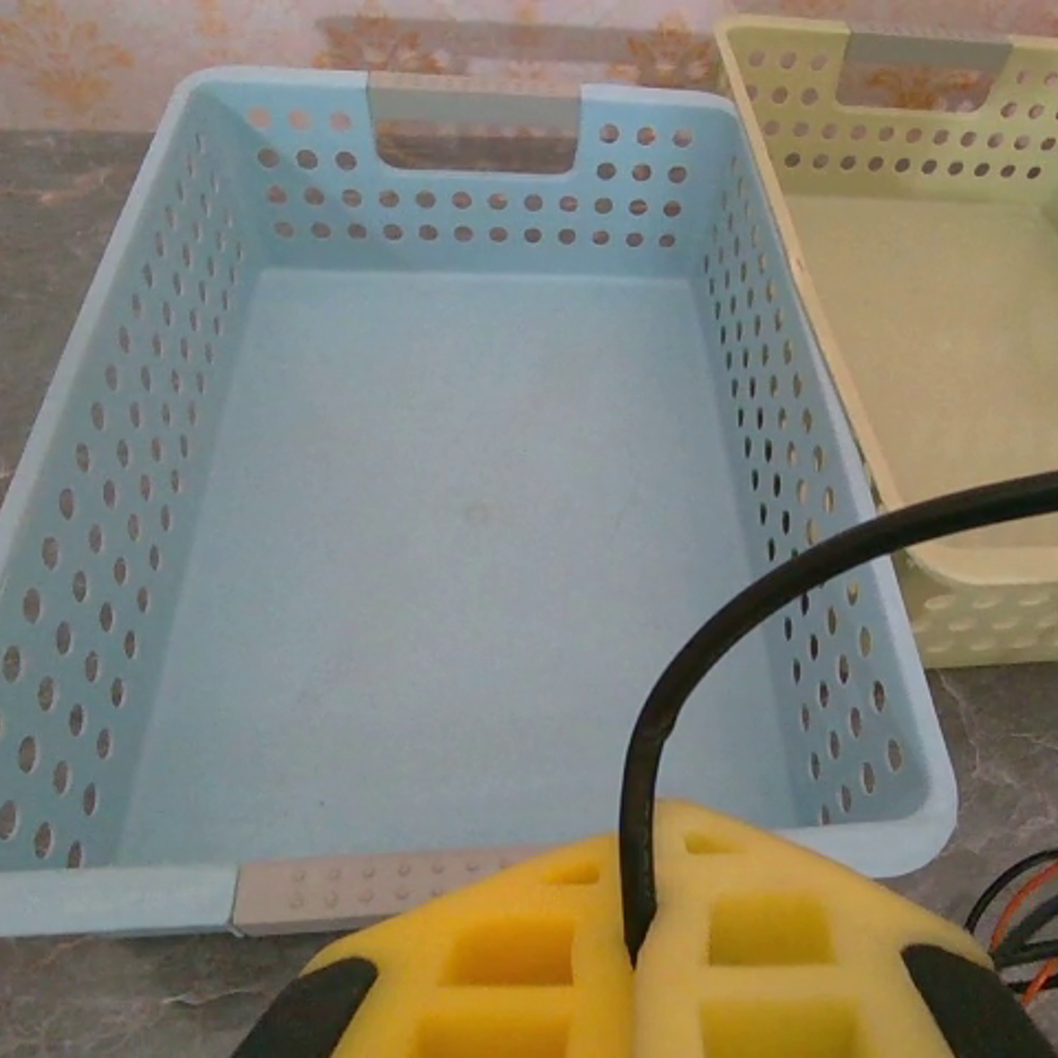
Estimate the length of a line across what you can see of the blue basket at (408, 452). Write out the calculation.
True size ≈ 20.9 cm
Edges: (7, 504), (871, 504)
Size in pixels = 871 − 7 = 864 px
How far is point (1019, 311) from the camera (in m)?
0.408
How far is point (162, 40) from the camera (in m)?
0.394
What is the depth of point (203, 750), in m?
0.250
